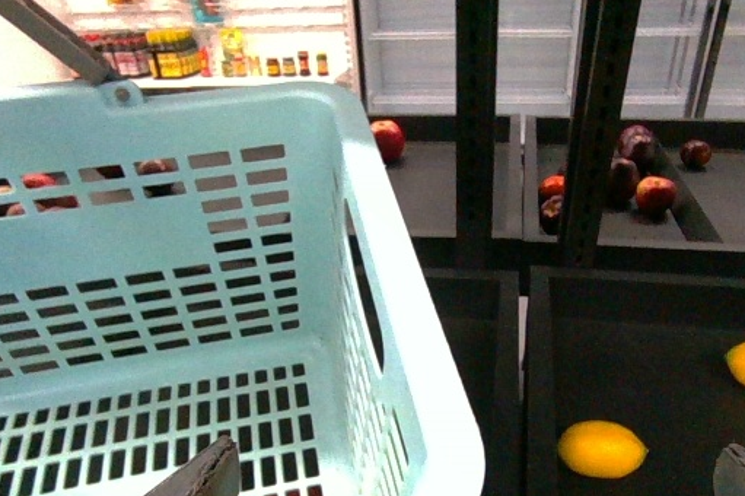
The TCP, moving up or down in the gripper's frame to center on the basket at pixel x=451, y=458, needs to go 6 cm down.
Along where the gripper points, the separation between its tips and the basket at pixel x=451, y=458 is 6 cm.
